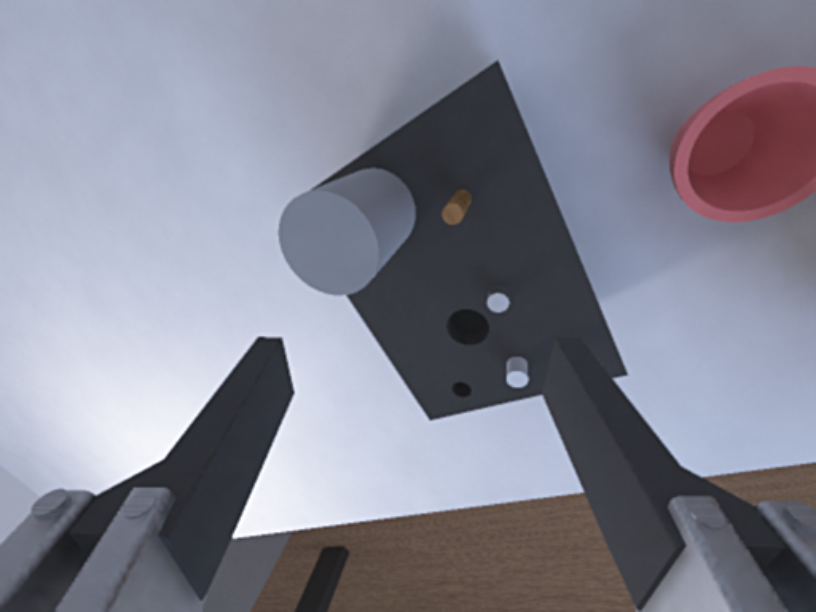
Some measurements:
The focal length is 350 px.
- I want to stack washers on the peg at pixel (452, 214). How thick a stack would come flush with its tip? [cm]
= 2.6
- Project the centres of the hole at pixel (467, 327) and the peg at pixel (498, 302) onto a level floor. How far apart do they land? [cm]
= 2.5
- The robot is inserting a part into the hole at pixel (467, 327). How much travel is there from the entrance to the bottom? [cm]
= 1.6
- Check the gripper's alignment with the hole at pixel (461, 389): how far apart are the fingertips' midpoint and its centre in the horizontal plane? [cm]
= 7.2
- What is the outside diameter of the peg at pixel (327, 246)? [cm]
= 3.8
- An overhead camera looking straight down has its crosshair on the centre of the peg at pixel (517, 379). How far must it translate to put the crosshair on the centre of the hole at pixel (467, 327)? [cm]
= 3.3
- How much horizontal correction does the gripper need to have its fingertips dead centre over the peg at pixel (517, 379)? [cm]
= 6.0
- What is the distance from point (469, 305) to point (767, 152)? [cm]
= 15.7
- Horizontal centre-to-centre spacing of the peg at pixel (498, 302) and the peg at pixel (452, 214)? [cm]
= 4.9
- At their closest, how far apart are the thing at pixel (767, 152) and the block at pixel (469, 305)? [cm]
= 4.7
